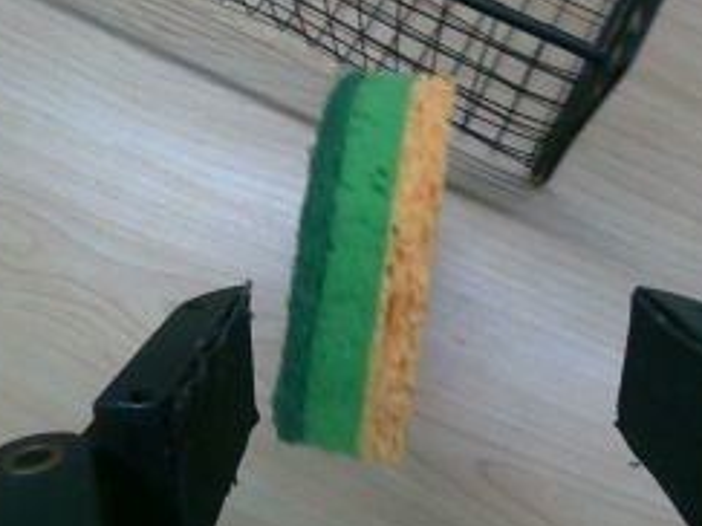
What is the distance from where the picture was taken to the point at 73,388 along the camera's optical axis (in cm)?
21.6

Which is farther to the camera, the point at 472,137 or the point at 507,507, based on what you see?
the point at 472,137

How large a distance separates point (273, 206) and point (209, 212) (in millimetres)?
23

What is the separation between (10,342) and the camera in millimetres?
221

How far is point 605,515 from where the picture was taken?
19.6 centimetres

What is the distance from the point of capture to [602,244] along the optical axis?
0.214 m

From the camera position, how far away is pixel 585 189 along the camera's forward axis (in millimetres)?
219

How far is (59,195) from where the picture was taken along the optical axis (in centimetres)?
23.2

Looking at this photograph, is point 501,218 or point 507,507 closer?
point 507,507

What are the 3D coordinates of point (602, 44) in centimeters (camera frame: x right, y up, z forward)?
(9.3, 8.0, 22.9)

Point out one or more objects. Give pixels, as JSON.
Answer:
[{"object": "sponge", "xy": [368, 261]}]

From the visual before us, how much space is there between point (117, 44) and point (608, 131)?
186 millimetres

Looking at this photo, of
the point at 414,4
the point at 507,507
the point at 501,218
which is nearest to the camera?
the point at 507,507

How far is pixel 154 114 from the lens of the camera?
0.778 feet

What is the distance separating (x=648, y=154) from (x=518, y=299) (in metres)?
0.071

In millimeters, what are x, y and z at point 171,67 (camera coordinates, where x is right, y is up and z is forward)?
(-66, 73, 241)

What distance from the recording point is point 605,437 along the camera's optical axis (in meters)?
0.201

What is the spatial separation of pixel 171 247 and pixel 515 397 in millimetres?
129
